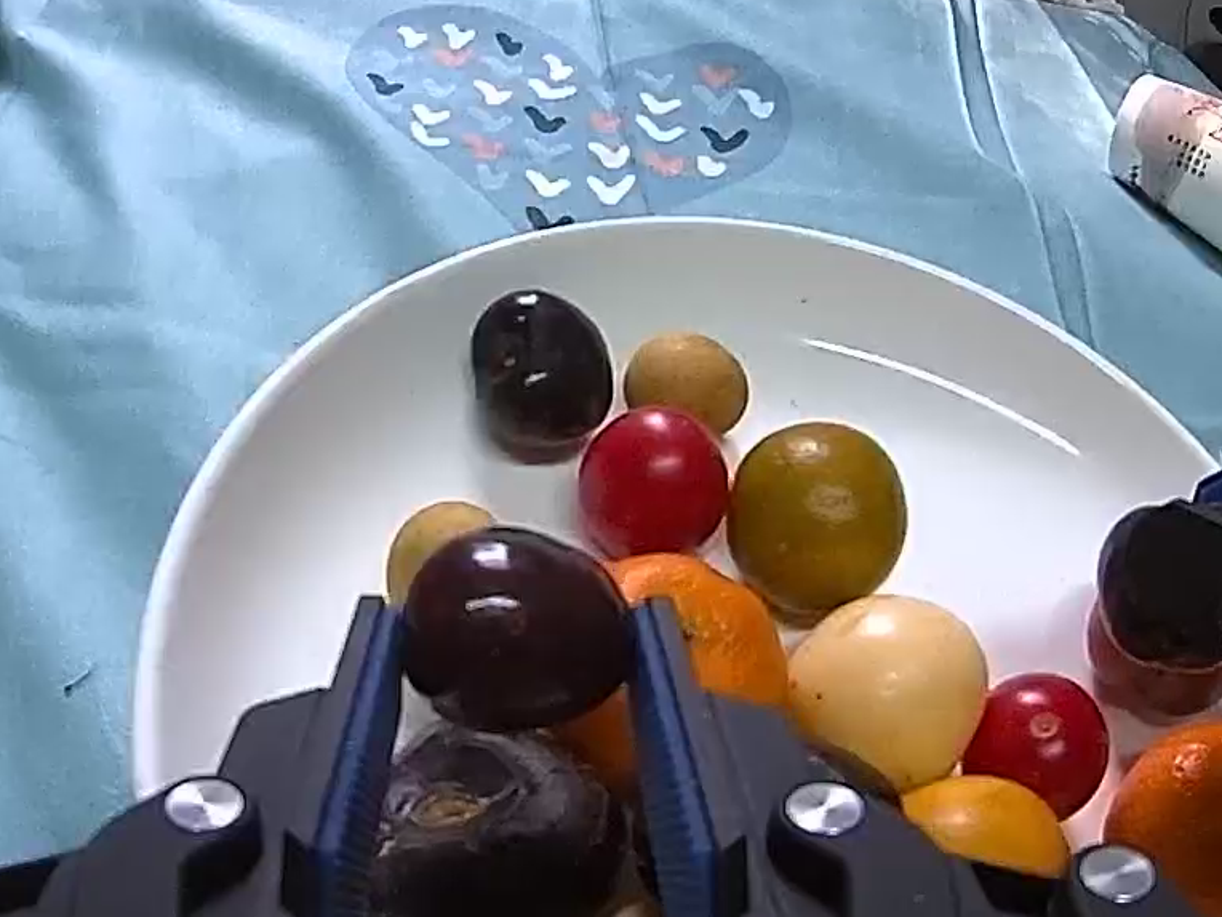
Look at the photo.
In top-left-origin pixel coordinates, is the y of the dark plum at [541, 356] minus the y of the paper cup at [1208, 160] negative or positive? positive
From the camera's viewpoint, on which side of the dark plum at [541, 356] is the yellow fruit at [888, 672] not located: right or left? left
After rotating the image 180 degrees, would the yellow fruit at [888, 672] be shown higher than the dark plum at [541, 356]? yes
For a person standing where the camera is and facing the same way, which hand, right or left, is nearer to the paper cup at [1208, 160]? right
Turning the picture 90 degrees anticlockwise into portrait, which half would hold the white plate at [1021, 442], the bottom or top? top
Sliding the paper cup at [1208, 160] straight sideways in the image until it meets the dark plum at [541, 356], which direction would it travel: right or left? left
